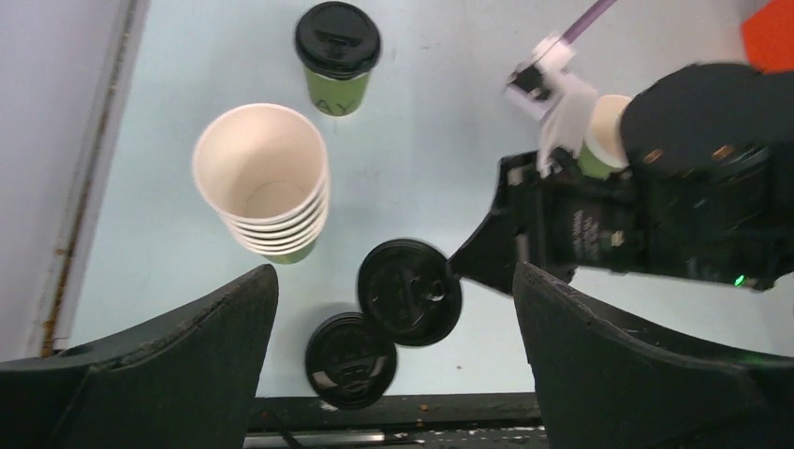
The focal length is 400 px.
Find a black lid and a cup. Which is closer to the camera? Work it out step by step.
Black lid: pixel (337, 36), depth: about 40.0 cm
Cup: pixel (260, 156), depth: about 32.9 cm
Compare the depths: 32.9 < 40.0
Answer: cup
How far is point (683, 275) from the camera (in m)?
0.208
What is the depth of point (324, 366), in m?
0.394
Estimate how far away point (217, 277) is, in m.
0.427
